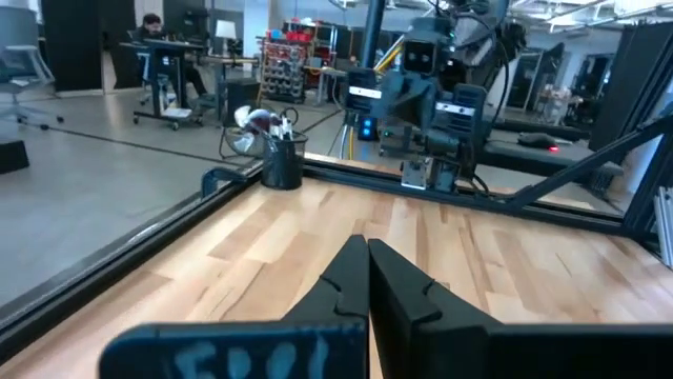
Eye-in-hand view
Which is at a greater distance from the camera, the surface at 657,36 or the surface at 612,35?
the surface at 612,35
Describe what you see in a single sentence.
My dark gripper is over a mostly bare work surface with a black container of brushes or pens at its far edge, a robot arm beyond it, and someone seated at a desk in the background of a large workspace.
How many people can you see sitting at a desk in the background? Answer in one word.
One
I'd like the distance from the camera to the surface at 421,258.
1.6 ft
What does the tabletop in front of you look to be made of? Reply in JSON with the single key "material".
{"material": "wood"}
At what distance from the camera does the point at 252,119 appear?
2.2 ft
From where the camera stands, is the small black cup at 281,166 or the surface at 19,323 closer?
the surface at 19,323
